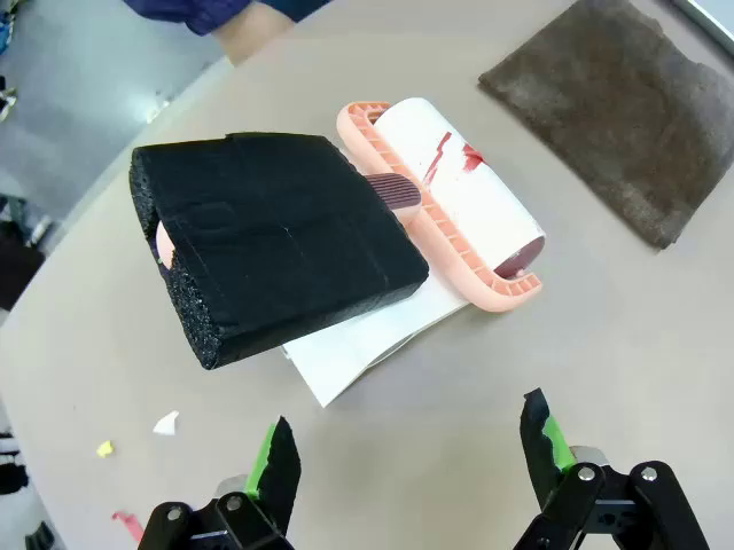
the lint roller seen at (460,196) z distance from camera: 18.8 centimetres
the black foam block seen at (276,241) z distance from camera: 12.2 centimetres
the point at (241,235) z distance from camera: 11.6 centimetres
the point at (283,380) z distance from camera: 24.8 centimetres
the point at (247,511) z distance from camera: 8.2 centimetres
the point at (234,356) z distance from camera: 10.6 centimetres
